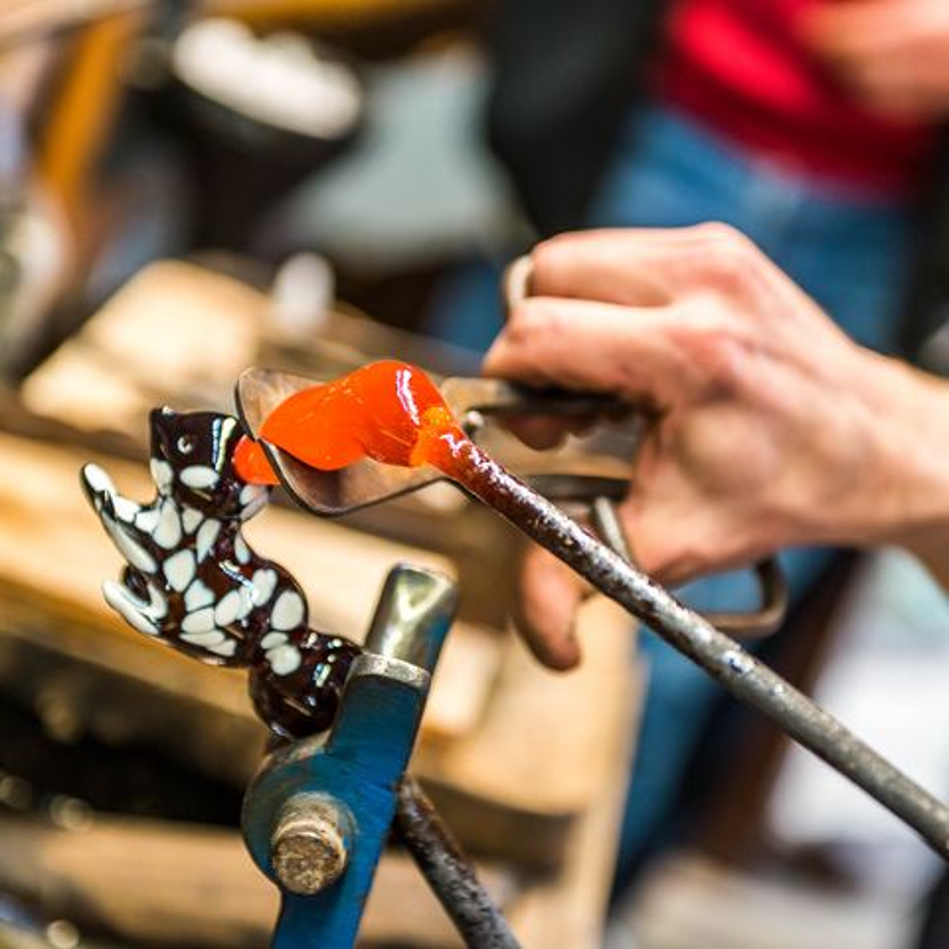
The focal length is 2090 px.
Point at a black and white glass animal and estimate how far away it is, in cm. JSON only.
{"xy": [216, 572], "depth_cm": 75.4}
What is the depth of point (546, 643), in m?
0.854
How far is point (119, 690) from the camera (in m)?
1.154
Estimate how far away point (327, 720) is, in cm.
78.1
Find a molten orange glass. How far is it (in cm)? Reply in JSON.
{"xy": [360, 424], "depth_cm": 74.7}
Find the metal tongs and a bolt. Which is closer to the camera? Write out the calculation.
Metal tongs: pixel (528, 467), depth ≈ 84.5 cm
Bolt: pixel (309, 845), depth ≈ 75.1 cm
Compare the depths: 75.1 < 84.5
Closer: bolt
